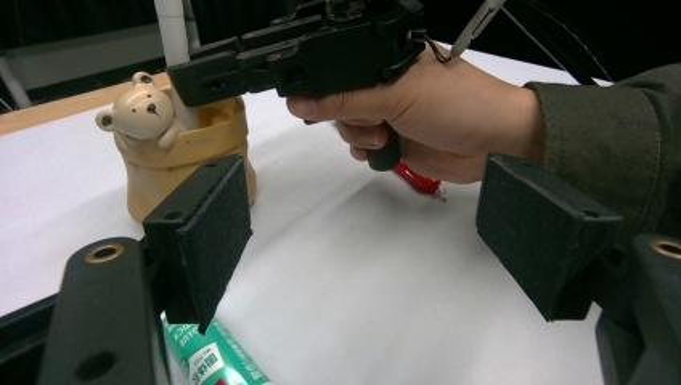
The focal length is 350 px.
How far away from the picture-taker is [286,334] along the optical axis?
0.600 feet

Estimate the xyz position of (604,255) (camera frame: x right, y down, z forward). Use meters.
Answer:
(0.056, 0.013, 0.074)

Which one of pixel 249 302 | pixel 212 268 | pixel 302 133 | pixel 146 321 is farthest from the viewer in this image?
pixel 302 133

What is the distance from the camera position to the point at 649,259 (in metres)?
0.064

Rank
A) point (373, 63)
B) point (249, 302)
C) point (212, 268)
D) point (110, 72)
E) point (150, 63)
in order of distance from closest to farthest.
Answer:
1. point (212, 268)
2. point (373, 63)
3. point (249, 302)
4. point (110, 72)
5. point (150, 63)

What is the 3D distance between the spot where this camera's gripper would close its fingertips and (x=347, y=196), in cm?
16.4

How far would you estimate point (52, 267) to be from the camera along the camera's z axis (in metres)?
0.210

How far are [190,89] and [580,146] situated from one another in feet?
0.681

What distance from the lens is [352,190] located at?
11.08 inches

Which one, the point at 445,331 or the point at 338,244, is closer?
the point at 445,331

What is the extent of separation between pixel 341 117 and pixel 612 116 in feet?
0.458

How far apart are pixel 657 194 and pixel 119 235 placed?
313 millimetres

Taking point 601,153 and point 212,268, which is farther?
point 601,153

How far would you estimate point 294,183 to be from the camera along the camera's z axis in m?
0.285

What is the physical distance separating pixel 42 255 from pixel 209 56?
16.5 centimetres

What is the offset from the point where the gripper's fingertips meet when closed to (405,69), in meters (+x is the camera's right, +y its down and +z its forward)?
(0.024, -0.066, 0.071)

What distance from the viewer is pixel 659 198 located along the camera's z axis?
0.568 feet

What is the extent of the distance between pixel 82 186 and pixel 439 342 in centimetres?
28.1

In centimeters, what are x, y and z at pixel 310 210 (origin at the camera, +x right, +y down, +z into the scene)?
(-2.2, 1.3, 26.0)

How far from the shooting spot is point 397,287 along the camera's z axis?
21.0 cm

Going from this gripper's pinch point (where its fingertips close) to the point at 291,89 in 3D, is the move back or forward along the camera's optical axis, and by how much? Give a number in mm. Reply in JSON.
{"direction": "forward", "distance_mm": 62}

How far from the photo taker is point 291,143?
1.095 ft

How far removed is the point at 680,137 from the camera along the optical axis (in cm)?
16.8

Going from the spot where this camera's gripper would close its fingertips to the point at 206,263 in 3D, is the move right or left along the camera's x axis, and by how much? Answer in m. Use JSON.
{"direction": "left", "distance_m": 0.041}

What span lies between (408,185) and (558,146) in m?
0.124

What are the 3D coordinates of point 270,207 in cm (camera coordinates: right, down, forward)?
(-5.2, 1.1, 26.0)

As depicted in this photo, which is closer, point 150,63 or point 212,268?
point 212,268
